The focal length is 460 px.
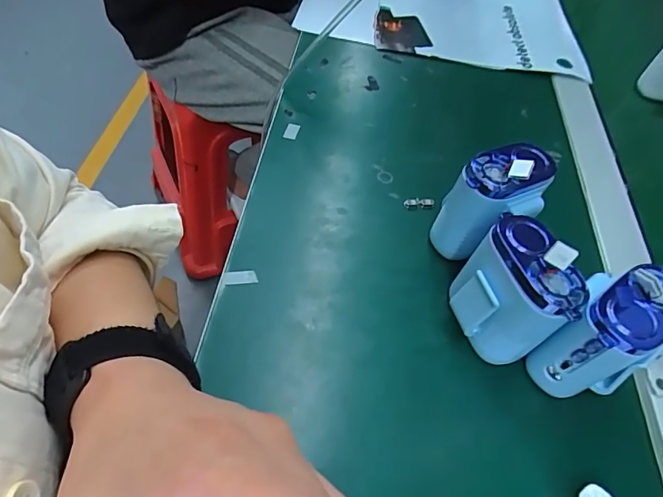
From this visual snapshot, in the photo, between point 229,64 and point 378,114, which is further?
point 229,64

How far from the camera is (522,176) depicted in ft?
0.996

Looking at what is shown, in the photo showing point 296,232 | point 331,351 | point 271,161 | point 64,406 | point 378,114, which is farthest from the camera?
point 378,114

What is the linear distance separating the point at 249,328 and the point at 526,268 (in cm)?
17.6

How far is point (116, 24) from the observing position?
29.79 inches

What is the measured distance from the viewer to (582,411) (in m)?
0.307

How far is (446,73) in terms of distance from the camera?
51.5 cm

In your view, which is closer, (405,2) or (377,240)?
(377,240)

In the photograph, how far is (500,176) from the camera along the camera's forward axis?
0.312 meters

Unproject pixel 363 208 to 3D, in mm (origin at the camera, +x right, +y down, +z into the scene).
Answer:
(27, -34, 386)

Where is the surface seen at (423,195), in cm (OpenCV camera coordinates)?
(7.7, -4.5, 39.4)

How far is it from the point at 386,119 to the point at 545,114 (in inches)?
6.83

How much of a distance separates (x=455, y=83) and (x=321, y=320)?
322mm

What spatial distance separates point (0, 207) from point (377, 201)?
0.270 m

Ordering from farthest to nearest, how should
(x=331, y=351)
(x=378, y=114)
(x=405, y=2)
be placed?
(x=405, y=2), (x=378, y=114), (x=331, y=351)

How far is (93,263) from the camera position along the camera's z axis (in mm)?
256

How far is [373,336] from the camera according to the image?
318 millimetres

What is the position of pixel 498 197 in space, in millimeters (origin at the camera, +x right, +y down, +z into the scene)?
(109, -34, 308)

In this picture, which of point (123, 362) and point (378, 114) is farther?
point (378, 114)

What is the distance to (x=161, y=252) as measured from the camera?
0.293 meters

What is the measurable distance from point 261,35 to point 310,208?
0.467 meters

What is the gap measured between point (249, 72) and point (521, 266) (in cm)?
57.1

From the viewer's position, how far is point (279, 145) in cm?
41.9
